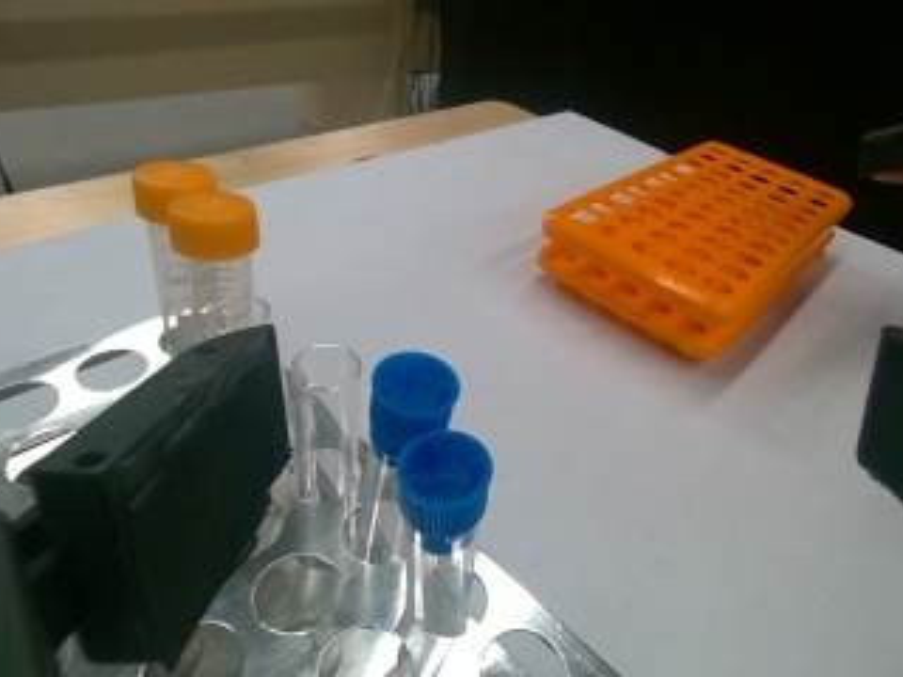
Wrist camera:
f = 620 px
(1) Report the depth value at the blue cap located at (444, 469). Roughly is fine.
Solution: About 11 cm from the camera.
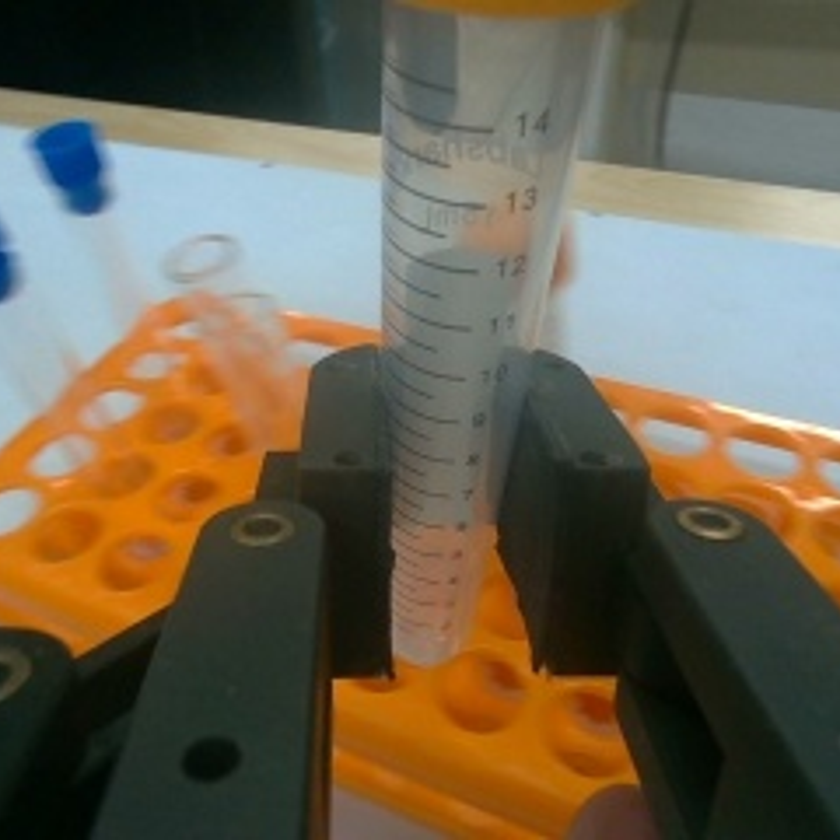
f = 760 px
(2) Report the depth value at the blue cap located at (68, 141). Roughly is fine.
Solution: About 19 cm from the camera.
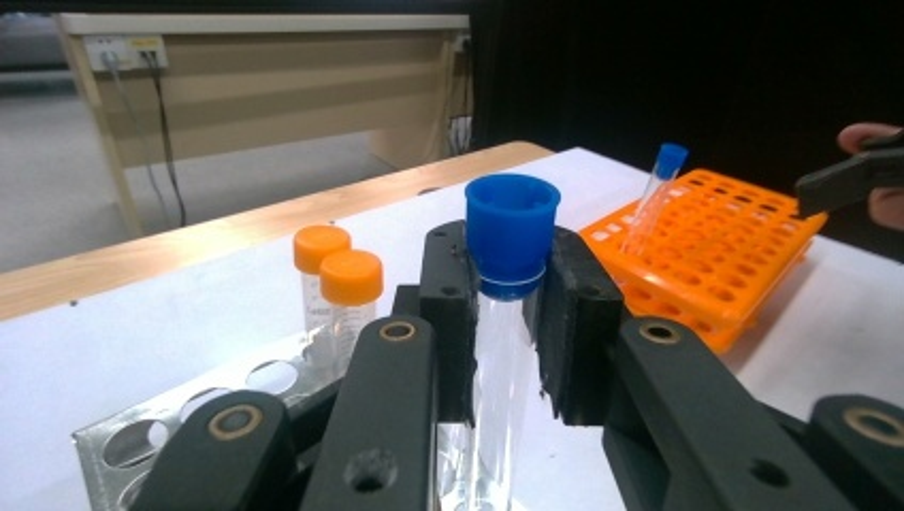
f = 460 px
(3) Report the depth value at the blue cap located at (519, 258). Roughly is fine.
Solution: About 9 cm from the camera.
